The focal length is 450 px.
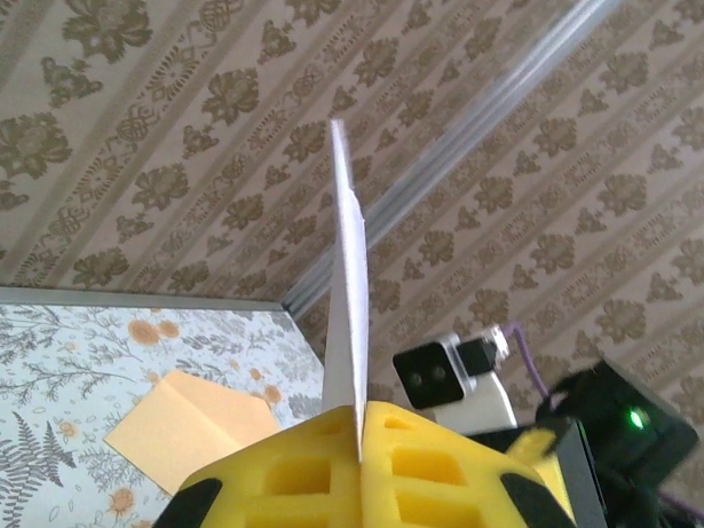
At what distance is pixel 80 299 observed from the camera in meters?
0.534

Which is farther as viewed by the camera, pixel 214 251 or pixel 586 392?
pixel 214 251

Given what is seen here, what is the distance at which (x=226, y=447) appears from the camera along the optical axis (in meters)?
0.523

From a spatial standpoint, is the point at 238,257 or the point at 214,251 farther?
the point at 238,257

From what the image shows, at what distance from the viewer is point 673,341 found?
637 mm

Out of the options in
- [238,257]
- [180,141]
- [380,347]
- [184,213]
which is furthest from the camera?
[380,347]

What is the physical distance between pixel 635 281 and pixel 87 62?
2.429ft

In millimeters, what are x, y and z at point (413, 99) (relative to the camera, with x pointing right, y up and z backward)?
(92, 247, -666)

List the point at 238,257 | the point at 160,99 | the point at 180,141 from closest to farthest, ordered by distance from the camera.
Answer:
the point at 160,99, the point at 180,141, the point at 238,257

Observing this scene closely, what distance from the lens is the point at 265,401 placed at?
632 mm

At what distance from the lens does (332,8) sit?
18.38 inches

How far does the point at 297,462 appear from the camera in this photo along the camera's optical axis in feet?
0.235

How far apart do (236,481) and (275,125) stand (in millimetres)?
528

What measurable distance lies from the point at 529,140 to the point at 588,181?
0.395 ft

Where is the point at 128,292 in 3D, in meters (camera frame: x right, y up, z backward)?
(-0.310, -0.040, -0.616)

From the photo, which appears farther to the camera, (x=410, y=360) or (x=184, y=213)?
(x=184, y=213)

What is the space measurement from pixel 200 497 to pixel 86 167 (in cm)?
46.8

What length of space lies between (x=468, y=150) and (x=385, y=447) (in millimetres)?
797

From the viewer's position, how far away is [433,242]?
819 mm

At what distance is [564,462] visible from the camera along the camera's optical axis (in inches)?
7.38

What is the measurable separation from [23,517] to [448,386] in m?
0.335

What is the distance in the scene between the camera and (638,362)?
0.653m

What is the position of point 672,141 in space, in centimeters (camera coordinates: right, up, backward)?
(48.4, 18.5, -66.5)
